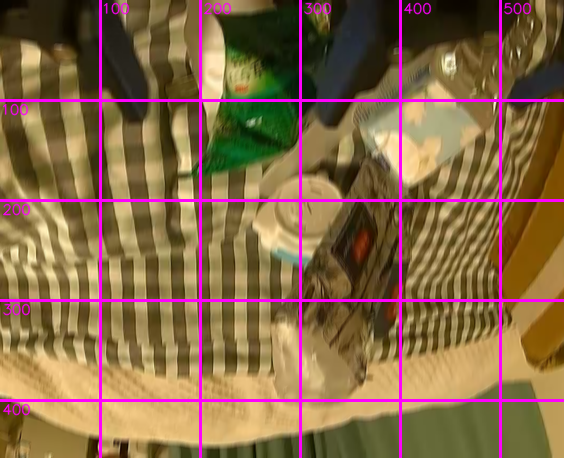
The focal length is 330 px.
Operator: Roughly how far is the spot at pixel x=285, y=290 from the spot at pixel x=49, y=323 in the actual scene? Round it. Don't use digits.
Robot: Nineteen centimetres.
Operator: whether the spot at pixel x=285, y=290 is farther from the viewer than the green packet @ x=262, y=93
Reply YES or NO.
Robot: YES.
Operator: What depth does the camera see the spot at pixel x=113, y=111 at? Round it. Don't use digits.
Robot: Twelve centimetres.
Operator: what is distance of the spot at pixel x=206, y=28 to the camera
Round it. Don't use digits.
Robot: Ten centimetres.
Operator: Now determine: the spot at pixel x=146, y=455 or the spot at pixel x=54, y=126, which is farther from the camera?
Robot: The spot at pixel x=146, y=455.
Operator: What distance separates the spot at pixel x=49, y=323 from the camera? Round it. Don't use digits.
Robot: Twenty centimetres.
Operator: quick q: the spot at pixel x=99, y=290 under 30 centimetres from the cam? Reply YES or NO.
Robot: YES.
